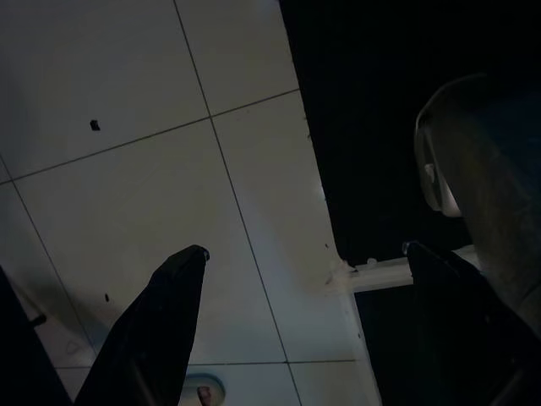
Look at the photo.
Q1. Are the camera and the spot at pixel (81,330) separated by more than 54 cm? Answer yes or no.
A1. yes

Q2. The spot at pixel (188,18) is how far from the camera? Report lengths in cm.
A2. 56.8

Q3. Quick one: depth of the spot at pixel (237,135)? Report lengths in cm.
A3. 61.6

